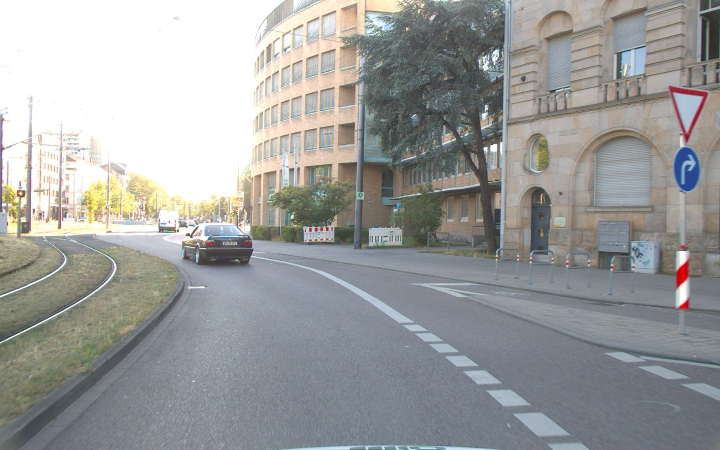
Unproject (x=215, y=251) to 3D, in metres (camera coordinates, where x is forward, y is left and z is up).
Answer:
(20.29, 5.06, -0.95)

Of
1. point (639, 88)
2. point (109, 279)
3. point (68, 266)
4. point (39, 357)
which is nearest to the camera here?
point (39, 357)

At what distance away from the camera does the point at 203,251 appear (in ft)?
69.8

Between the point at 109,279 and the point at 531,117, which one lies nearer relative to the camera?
the point at 109,279

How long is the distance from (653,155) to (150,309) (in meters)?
16.8

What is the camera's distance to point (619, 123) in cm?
2046

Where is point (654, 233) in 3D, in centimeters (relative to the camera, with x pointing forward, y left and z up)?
(1970, -938, -39)

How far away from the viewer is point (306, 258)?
82.1ft

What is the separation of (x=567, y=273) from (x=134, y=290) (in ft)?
41.2

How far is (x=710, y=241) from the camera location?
716 inches

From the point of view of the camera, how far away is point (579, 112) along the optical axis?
72.2 feet

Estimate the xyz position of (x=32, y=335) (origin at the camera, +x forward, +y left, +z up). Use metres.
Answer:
(7.55, 4.15, -1.35)

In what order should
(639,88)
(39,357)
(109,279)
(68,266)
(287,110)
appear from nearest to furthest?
(39,357) → (109,279) → (68,266) → (639,88) → (287,110)

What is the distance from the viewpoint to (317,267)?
778 inches

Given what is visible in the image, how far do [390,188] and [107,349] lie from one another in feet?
194

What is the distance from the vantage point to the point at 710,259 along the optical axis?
1823cm

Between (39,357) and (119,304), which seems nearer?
(39,357)

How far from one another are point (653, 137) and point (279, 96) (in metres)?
51.8

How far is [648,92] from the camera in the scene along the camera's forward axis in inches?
779

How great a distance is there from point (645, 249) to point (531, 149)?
639cm

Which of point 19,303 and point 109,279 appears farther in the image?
point 109,279

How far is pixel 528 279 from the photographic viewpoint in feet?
54.2

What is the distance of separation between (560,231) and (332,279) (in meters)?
10.5
